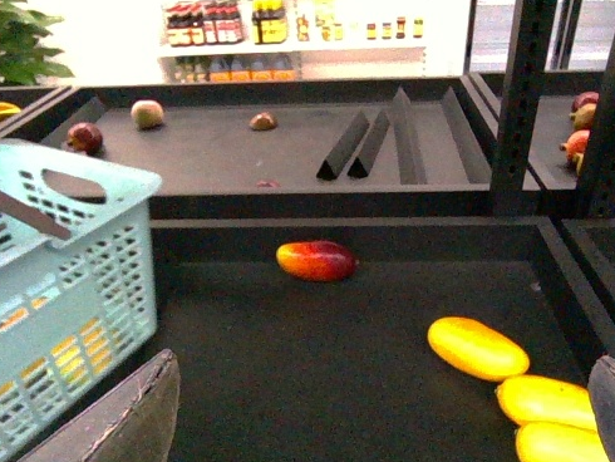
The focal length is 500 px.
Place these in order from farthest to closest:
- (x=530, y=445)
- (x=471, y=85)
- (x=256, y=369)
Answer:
(x=471, y=85), (x=256, y=369), (x=530, y=445)

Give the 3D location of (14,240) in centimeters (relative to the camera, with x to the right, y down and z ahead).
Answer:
(-41.1, 1.4, 72.9)

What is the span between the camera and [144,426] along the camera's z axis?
3.29 inches

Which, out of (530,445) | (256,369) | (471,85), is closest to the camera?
(530,445)

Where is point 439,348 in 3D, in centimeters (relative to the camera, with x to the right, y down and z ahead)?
(16.7, 14.8, 61.4)

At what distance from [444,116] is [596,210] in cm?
67.8

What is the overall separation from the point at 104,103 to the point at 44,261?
131.2 cm

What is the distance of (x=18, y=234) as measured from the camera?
732 mm

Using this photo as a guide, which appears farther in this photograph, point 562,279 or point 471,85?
point 471,85

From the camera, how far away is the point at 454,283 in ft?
2.512

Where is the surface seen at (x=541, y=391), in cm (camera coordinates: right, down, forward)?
(25.2, 17.2, 51.1)

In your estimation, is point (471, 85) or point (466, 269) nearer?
point (466, 269)

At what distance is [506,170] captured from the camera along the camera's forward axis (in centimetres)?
77.3

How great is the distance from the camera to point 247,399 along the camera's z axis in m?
0.592

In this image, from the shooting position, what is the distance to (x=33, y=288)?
0.453m

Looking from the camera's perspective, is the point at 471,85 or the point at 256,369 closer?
the point at 256,369

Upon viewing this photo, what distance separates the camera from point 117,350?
0.596 meters

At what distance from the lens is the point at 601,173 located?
0.751 m

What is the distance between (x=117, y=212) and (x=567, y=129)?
3.739 feet

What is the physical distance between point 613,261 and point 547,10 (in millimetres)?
409

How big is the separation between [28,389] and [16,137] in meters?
0.956

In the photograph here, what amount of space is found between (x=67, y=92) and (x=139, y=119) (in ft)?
0.844

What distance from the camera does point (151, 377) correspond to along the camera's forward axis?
89mm
